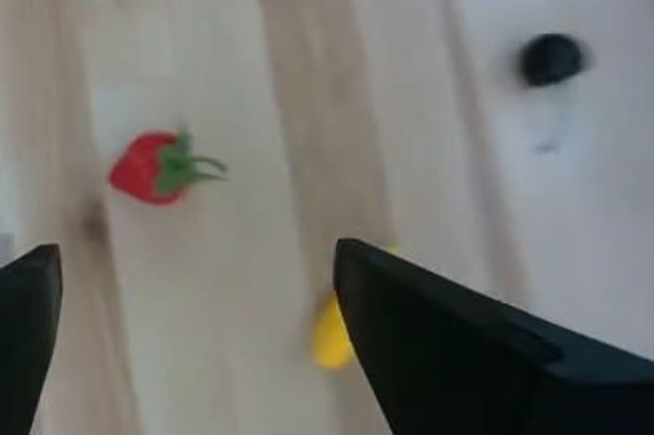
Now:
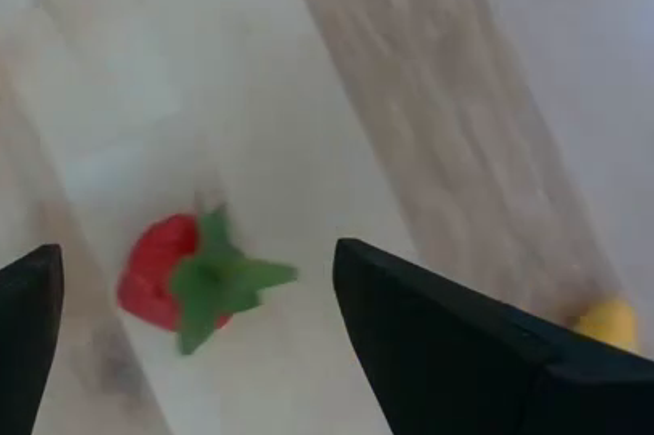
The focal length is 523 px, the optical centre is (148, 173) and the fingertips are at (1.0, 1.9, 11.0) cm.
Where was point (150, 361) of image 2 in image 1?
[117, 223]
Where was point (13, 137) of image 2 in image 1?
[67, 62]
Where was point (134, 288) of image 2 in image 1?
[120, 173]
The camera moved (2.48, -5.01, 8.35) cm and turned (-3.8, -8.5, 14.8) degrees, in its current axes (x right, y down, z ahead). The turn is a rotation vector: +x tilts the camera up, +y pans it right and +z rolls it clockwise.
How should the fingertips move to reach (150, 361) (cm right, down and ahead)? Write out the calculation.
Same point in image 1: (117, 223)
Lens distortion: small
With the camera's turn undone = (117, 223) rotated by (3.8, 8.5, -14.8) degrees = (203, 185)
Disparity in y = 185 - 361 = -176 px
Pixels from centre = 185 - 173 = 12 px
Depth = (focal length * move down - pixels from centre * move ahead) / disparity = (523 * (-5.01) - 12 * 8.35) / (-176) = (-2620.23 - 100.2) / (-176) = -2720.43 / (-176) = 15.5 cm
Right of the camera = (x - centre x) * depth / focal length = (150 - 148) * 15.5 / 523 = 0.1 cm
Down from the camera = (y - centre y) * depth / focal length = (361 - 173) * 15.5 / 523 = 5.6 cm
Offset = (right, down, depth) - fingertips = (0.1, 5.6, 15.5) - (1.0, 1.9, 11.0) = (-0.9, 3.7, 4.5) cm
Between the fingers? no
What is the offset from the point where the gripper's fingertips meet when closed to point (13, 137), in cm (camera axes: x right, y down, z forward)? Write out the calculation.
Same point in image 1: (67, 62)
Lens distortion: small
With the camera's turn undone = (67, 62) rotated by (3.8, 8.5, -14.8) degrees = (114, 42)
Disparity in x = 114 - 13 = 101 px
Pixels from centre = 114 - 148 = -34 px
Depth = (focal length * move right - pixels from centre * move ahead) / disparity = (523 * 2.48 - (-34) * 8.35) / 101 = (1297.04 - (-283.9)) / 101 = 1580.94 / 101 = 15.7 cm
Right of the camera = (x - centre x) * depth / focal length = (13 - 148) * 15.7 / 523 = -4.1 cm
Down from the camera = (y - centre y) * depth / focal length = (137 - 173) * 15.7 / 523 = -1.1 cm
Offset = (right, down, depth) - fingertips = (-4.1, -1.1, 15.7) - (1.0, 1.9, 11.0) = (-5.1, -3.0, 4.7) cm
Between the fingers? no
